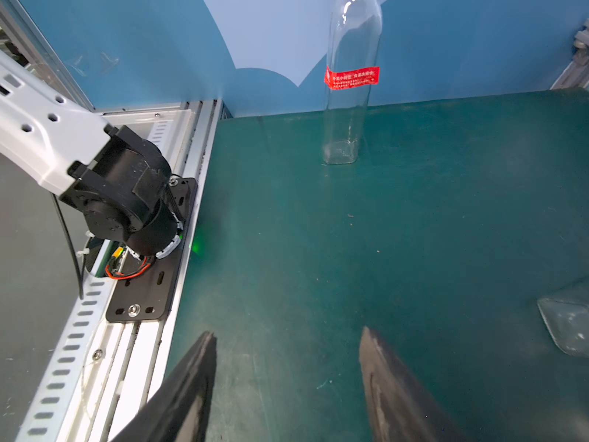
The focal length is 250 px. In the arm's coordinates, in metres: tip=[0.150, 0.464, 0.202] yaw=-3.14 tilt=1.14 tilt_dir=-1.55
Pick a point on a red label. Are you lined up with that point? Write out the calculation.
Red label: pixel (351, 77)
Spot straight below the gripper: (291, 392)
Offset right in the picture ≈ 0.078 m
Offset up in the picture ≈ 0.283 m
Picture right, in the arm's axes = (cos(yaw), sin(yaw)) = (cos(-3.14), sin(-3.14)) = (-1.000, -0.002)
Picture up, in the arm's axes = (-sin(yaw), cos(yaw)) = (0.002, -1.000)
Move = offset right × picture right + offset up × picture up = 0.078 × (-1.000, -0.002) + 0.283 × (0.002, -1.000) = (-0.077, -0.283) m
Goal = tip + move = (0.150, 0.464) + (-0.077, -0.283) = (0.073, 0.181) m
Length of the move = √((-0.077)² + (-0.283)²) = 0.293 m
Lined up (within 0.02 m)? 0.293 ≥ 0.02, so no
